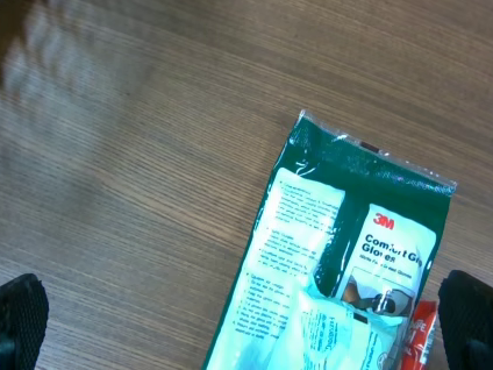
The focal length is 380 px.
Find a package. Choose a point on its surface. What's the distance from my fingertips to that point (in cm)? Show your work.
Where the fingertips would meet: pixel (240, 295), depth ≈ 9.5 cm
Package: pixel (350, 222), depth ≈ 26.9 cm
Ahead = object depth - fingertip depth = 26.9 - 9.5 = 17.4 cm
Right of the fingertips ≈ 7.7 cm
Down from the fingertips ≈ 1.0 cm
Straight-line distance = √(ahead² + right² + down²) = √(17.4² + 7.7² + 1.0²) = 19.1 cm
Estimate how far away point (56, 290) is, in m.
0.259
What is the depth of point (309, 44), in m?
0.308
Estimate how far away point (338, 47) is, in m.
0.310
